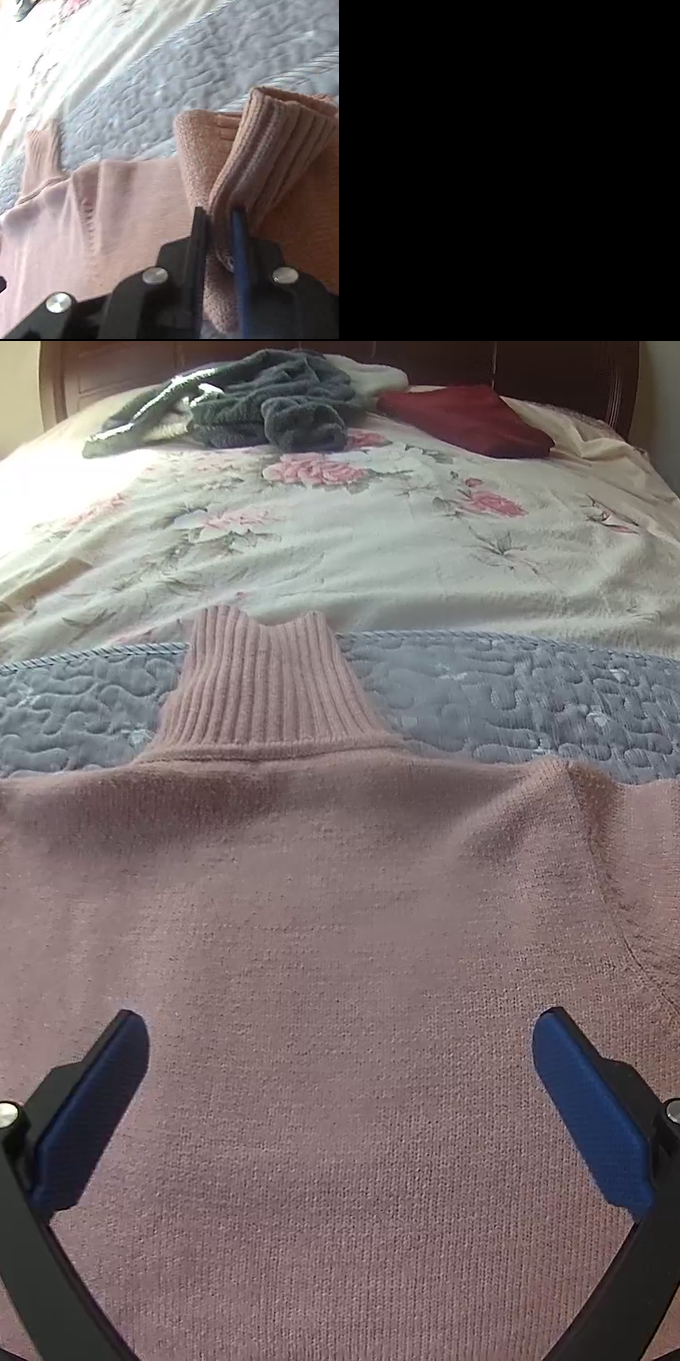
depth from camera for point [62, 151]
1: 19.7 inches
2: 39.8 inches
1
depth from camera for point [117, 232]
1: 20.7 inches
2: 11.8 inches
2
depth from camera for point [17, 119]
1: 18.3 inches
2: 28.8 inches
3: 11.6 inches
2
depth from camera for point [272, 145]
1: 8.6 inches
2: 4.7 inches
3: 15.7 inches
2
depth from camera for point [3, 0]
1: 98.3 inches
2: 39.6 inches
3: 62.4 inches
3
depth from camera for point [157, 149]
1: 2.8 inches
2: 12.3 inches
3: 5.8 inches
2
Taking 5 inches as the threshold, is point [127, 243] beyond it from the camera?
1: No
2: Yes
2
